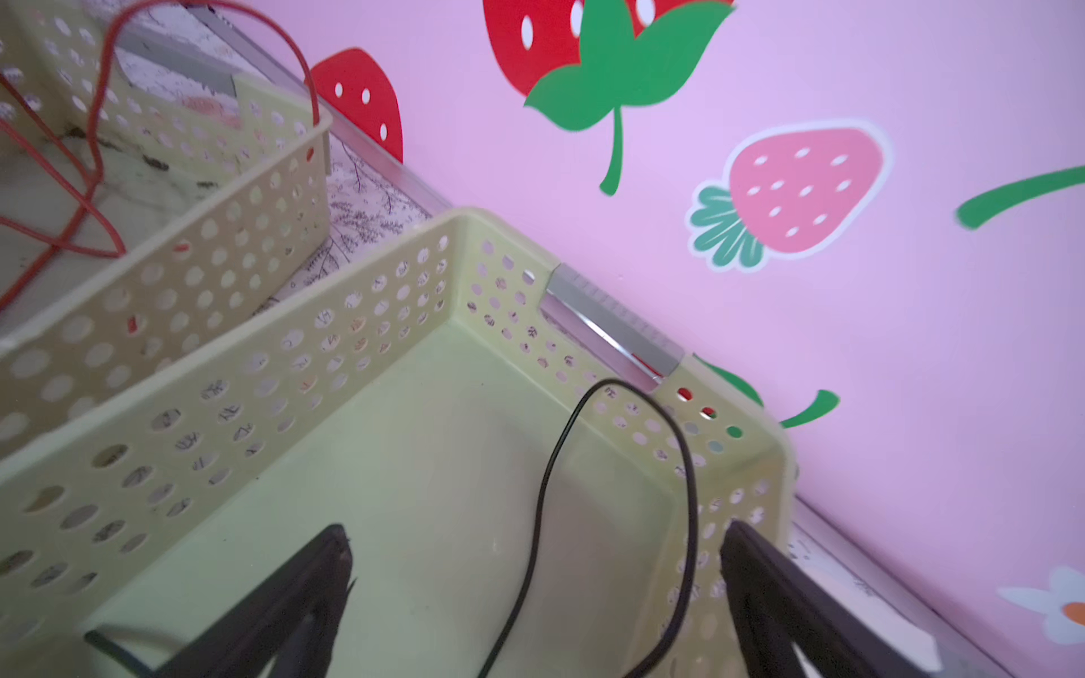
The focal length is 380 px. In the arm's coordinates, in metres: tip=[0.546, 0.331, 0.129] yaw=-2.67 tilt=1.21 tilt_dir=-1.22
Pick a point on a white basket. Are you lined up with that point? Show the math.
White basket: pixel (190, 283)
Spot straight below the gripper: (460, 611)
Gap right in the image: about -0.141 m
Gap up in the image: about 0.101 m
Image right, in the arm's axes = (cos(yaw), sin(yaw)) = (cos(-2.67), sin(-2.67)) = (-0.891, -0.454)
Image up, in the arm's axes = (-sin(yaw), cos(yaw)) = (0.454, -0.891)
Move = gap right * image right + gap up * image up = -0.141 * (-0.891, -0.454) + 0.101 * (0.454, -0.891) = (0.171, -0.026) m
Goal = tip + move = (0.546, 0.331) + (0.171, -0.026) = (0.717, 0.305) m
Length of the move = sqrt(0.171^2 + (-0.026)^2) = 0.173 m
Lined up (within 0.02 m)? 0.173 >= 0.02, so no
